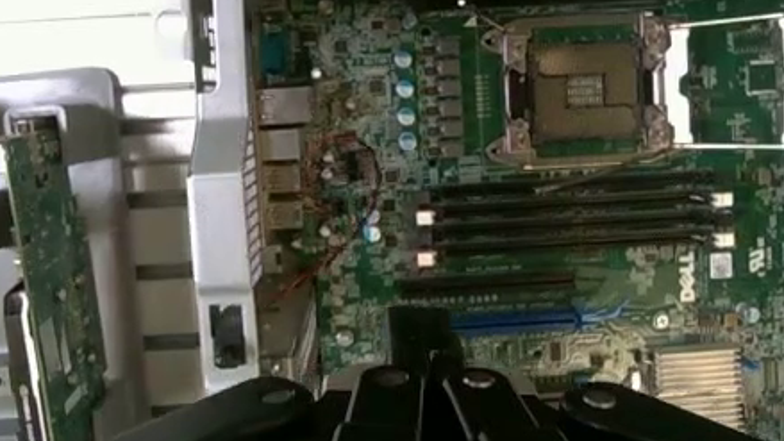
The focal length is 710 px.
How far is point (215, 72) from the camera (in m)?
0.222
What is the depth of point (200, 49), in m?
0.221
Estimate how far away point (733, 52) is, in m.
0.354
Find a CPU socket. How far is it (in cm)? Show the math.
Position in the image: (583, 86)
Edges: (505, 94), (662, 86)
Apparent size = √((662 − 505)² + (94 − 86)²) = 157 px
True size ≈ 7.8 cm
Distance from the camera = focal length × true size / apparent size = 710 × 7.8 / 157 = 35.3 cm
